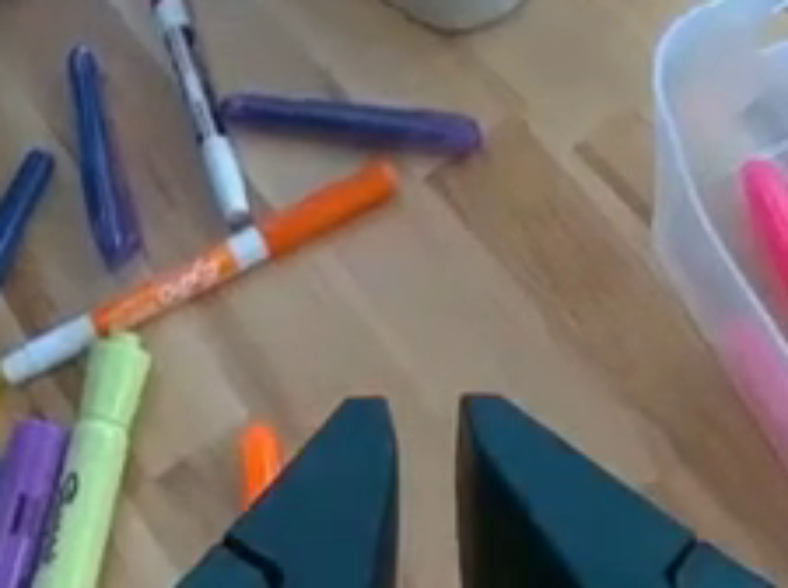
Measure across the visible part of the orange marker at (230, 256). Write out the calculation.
Physical size ≈ 13.7 cm
Edge pixels: (0, 372), (394, 175)
Apparent size = √((394 - 0)² + (372 - 175)²) = 441 px
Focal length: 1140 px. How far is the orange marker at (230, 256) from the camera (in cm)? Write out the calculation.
Depth = focal length · physical size / apparent size = 1140 · 13.7 / 441 = 35.4 cm
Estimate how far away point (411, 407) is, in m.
0.34
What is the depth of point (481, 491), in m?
0.09
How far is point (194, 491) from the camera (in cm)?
33.2
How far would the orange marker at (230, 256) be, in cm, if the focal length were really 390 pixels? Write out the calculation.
Depth = focal length · physical size / apparent size = 390 · 13.7 / 441 = 12.1 cm
